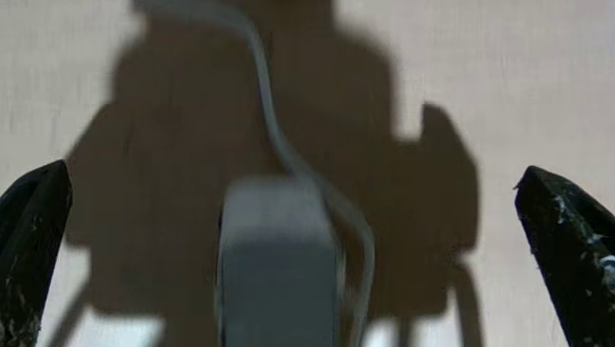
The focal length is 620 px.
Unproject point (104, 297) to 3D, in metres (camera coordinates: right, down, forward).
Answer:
(-0.067, 0.040, 0.193)

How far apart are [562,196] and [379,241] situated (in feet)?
0.30

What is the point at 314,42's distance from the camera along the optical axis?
20.9 cm

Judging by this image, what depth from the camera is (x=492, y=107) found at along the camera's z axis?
0.21 metres

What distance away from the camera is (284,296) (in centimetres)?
14.1

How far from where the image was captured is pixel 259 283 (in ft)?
0.46

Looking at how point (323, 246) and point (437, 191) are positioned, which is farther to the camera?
point (437, 191)

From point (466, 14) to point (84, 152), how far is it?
0.14 metres

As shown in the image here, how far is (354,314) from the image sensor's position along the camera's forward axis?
203mm

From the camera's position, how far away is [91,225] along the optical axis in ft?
0.64

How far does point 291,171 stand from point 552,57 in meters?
0.10

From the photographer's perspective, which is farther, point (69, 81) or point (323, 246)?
point (69, 81)

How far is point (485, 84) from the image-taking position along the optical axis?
0.21 meters

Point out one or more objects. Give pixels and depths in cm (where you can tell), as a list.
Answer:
- white cord [196, 12]
- adapter [278, 317]: 14.1 cm

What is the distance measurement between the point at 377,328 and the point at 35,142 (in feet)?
0.42

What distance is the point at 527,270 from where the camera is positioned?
0.21 m

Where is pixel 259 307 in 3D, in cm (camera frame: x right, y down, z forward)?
(-1.1, 3.1, 14.0)

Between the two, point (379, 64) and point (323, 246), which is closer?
point (323, 246)
